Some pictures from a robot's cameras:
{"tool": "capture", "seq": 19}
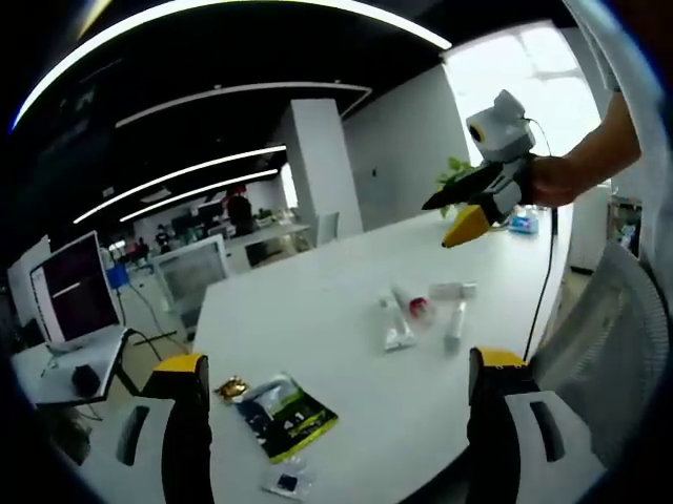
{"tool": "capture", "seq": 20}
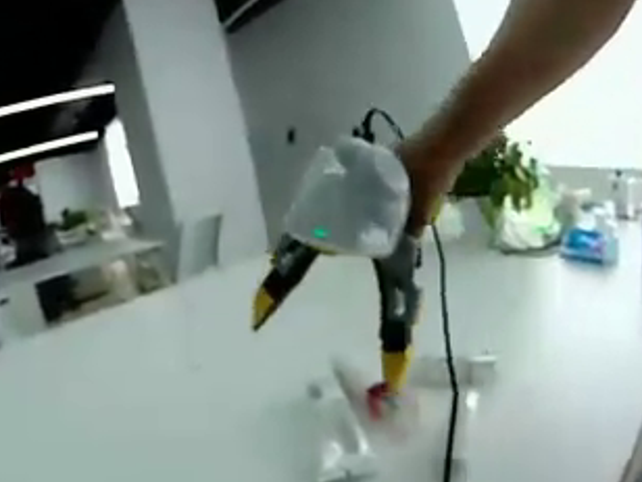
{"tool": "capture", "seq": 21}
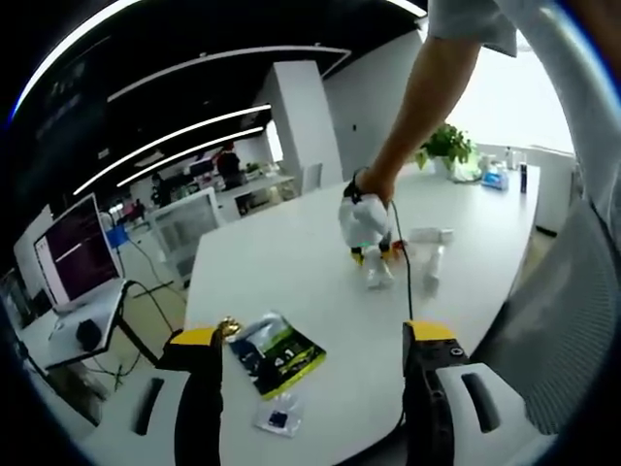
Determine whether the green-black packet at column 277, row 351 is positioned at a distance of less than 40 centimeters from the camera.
yes
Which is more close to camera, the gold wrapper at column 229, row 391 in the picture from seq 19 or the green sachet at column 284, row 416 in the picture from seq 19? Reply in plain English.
The green sachet is the nearer one.
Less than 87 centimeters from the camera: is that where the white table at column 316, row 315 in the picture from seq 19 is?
yes
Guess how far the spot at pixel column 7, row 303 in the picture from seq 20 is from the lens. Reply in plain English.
It's 190.2 centimeters away.
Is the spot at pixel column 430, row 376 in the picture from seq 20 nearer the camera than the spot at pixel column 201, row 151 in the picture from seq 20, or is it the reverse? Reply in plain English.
Looks like the spot at pixel column 430, row 376 in the picture from seq 20.
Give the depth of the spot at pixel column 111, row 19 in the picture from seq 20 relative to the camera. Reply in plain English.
Approximately 287.0 centimeters.
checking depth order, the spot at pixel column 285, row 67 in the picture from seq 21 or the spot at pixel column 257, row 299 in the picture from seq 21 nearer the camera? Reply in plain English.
The closer one is the spot at pixel column 257, row 299 in the picture from seq 21.
